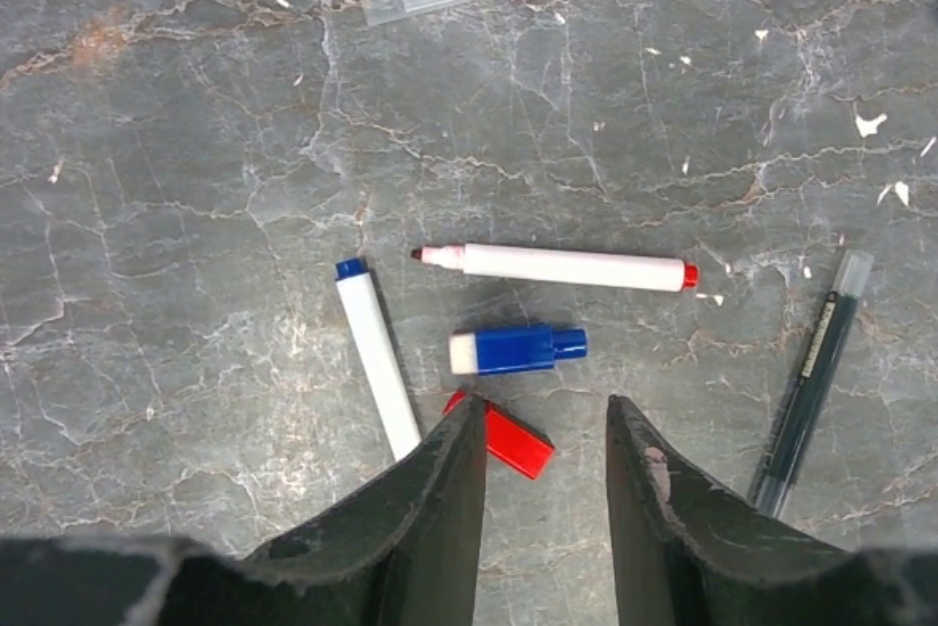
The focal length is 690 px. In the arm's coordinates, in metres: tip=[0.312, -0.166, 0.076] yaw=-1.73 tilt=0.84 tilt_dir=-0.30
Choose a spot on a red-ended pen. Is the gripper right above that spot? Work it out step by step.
Red-ended pen: pixel (668, 274)
Where the gripper would land: (516, 377)
Gap right in the image ≈ 0.046 m
Gap up in the image ≈ 0.032 m
Image right, in the arm's axes = (cos(yaw), sin(yaw)) = (cos(-1.73), sin(-1.73)) = (-0.159, -0.987)
Image up, in the arm's axes = (-sin(yaw), cos(yaw)) = (0.987, -0.159)
Move = gap right * image right + gap up * image up = 0.046 * (-0.159, -0.987) + 0.032 * (0.987, -0.159) = (0.024, -0.050) m
Target = tip + move = (0.312, -0.166) + (0.024, -0.050) = (0.336, -0.216) m
Distance to move = sqrt(0.024^2 + (-0.050)^2) = 0.055 m
Lined up (within 0.02 m)? 0.055 >= 0.02, so no
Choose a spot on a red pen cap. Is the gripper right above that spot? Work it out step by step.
Red pen cap: pixel (516, 445)
Where the gripper would land: (516, 377)
Gap right in the image ≈ -0.001 m
Gap up in the image ≈ -0.018 m
Image right, in the arm's axes = (cos(yaw), sin(yaw)) = (cos(-1.73), sin(-1.73)) = (-0.159, -0.987)
Image up, in the arm's axes = (-sin(yaw), cos(yaw)) = (0.987, -0.159)
Move = gap right * image right + gap up * image up = -0.001 * (-0.159, -0.987) + (-0.018) * (0.987, -0.159) = (-0.018, 0.004) m
Target = tip + move = (0.312, -0.166) + (-0.018, 0.004) = (0.294, -0.162) m
Distance to move = sqrt((-0.018)^2 + 0.004^2) = 0.018 m
Lined up (within 0.02 m)? 0.018 < 0.02, so yes
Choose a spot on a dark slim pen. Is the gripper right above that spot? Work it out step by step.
Dark slim pen: pixel (779, 469)
Where the gripper would land: (516, 377)
Gap right in the image ≈ 0.086 m
Gap up in the image ≈ -0.032 m
Image right, in the arm's axes = (cos(yaw), sin(yaw)) = (cos(-1.73), sin(-1.73)) = (-0.159, -0.987)
Image up, in the arm's axes = (-sin(yaw), cos(yaw)) = (0.987, -0.159)
Move = gap right * image right + gap up * image up = 0.086 * (-0.159, -0.987) + (-0.032) * (0.987, -0.159) = (-0.045, -0.080) m
Target = tip + move = (0.312, -0.166) + (-0.045, -0.080) = (0.267, -0.246) m
Distance to move = sqrt((-0.045)^2 + (-0.080)^2) = 0.092 m
Lined up (within 0.02 m)? 0.092 >= 0.02, so no
